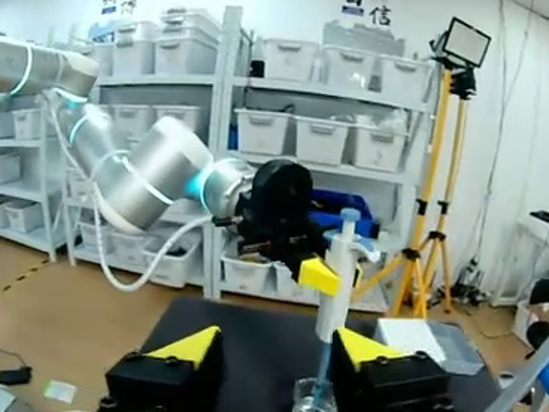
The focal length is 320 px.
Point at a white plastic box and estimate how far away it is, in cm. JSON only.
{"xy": [321, 138], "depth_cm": 157.3}
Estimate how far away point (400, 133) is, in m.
1.52
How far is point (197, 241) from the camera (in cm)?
202.0
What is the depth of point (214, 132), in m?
1.69
